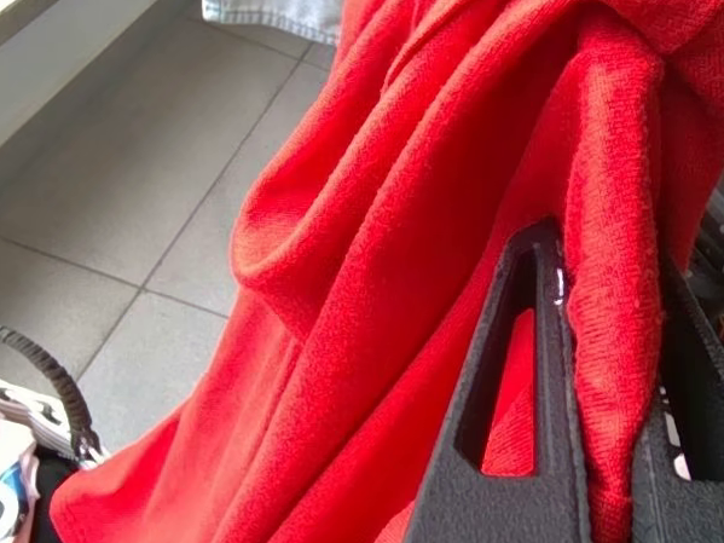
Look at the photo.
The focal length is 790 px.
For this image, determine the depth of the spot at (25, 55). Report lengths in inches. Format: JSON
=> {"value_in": 45.2}
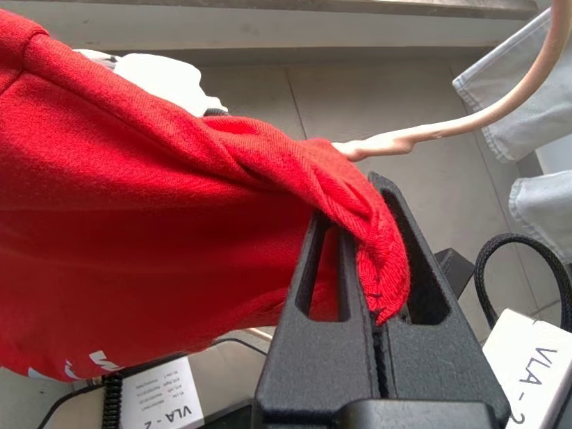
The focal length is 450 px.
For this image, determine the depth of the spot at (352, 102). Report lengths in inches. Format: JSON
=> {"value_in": 48.0}
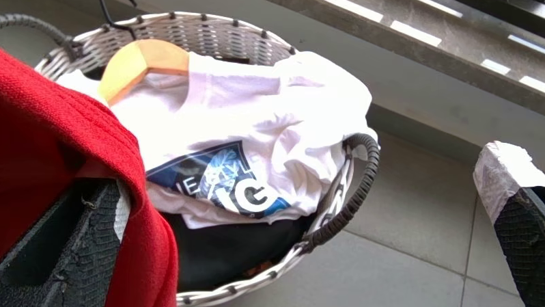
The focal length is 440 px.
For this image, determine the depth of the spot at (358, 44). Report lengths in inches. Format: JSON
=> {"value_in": 29.5}
